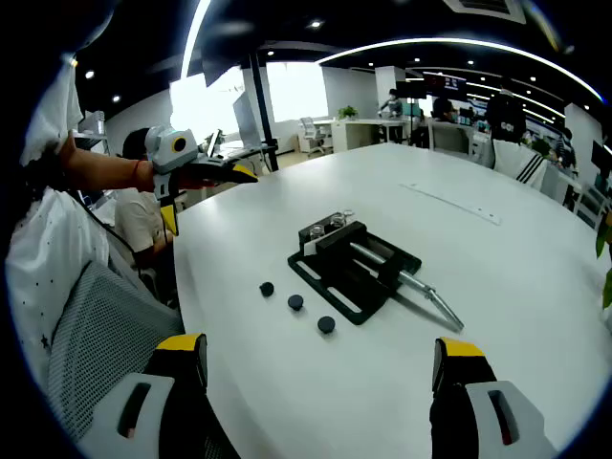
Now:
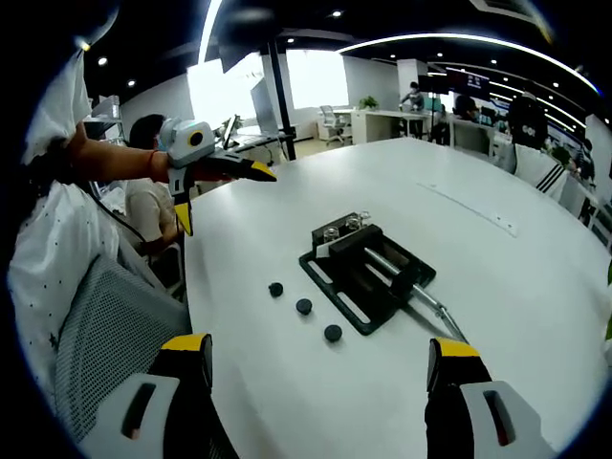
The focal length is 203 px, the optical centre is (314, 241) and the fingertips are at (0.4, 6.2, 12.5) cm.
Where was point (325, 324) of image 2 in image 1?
[317, 317]
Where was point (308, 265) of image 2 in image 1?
[297, 264]
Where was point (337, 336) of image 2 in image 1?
[330, 327]
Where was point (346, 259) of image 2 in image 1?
[333, 255]
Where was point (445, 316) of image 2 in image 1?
[434, 297]
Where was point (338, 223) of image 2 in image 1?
[324, 222]
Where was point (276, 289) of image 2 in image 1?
[267, 288]
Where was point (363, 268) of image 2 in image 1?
[350, 262]
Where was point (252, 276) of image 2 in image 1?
[243, 278]
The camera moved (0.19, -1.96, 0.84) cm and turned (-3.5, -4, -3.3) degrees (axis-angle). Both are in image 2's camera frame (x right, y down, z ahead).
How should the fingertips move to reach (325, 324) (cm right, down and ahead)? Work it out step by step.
Same point in image 1: (317, 317)
Lens distortion: too large to triangulate
Estimated depth ≈ 21.4 cm
Right of the camera ≈ 1.2 cm
Down from the camera ≈ 9.4 cm
Offset = (right, down, depth) − fingertips = (1.2, 9.4, 21.4) − (0.4, 6.2, 12.5) = (0.8, 3.2, 8.9) cm
Between the fingers? no
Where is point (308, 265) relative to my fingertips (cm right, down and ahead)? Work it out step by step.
Same point in image 1: (297, 264)
Lens distortion: small
Corrected for the turn = (297, 264) rotated by (3.5, 4, 3.3) degrees = (310, 251)
Disparity in y = 251 − 265 = -14 px
Pixels from centre = 251 − 241 = 10 px
Depth = (focal length × move down − pixels from centre × move ahead) ÷ disparity = (203 × (-1.96) − 10 × 0.84) ÷ (-14) = (-397.88 − 8.4) ÷ (-14) = -406.28 ÷ (-14) = 29.0 cm
Right of the camera = (x − centre x) × depth ÷ focal length = (308 − 314) × 29.0 ÷ 203 = -0.9 cm
Down from the camera = (y − centre y) × depth ÷ focal length = (265 − 241) × 29.0 ÷ 203 = 3.4 cm
Offset = (right, down, depth) − fingertips = (-0.9, 3.4, 29.0) − (0.4, 6.2, 12.5) = (-1.3, -2.8, 16.5) cm
Between the fingers? no
